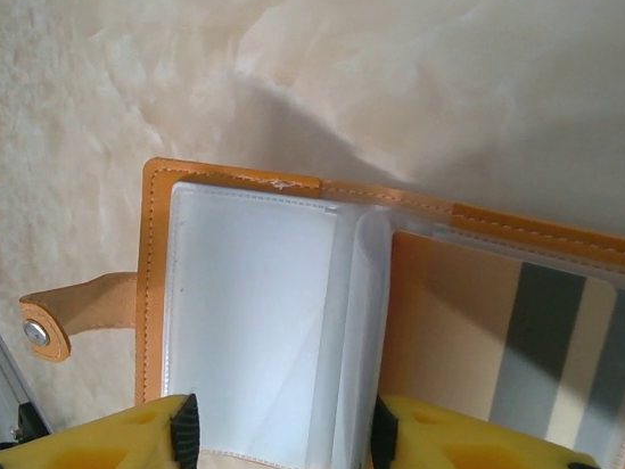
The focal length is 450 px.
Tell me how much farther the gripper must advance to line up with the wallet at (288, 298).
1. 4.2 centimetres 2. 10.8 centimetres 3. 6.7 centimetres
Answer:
1
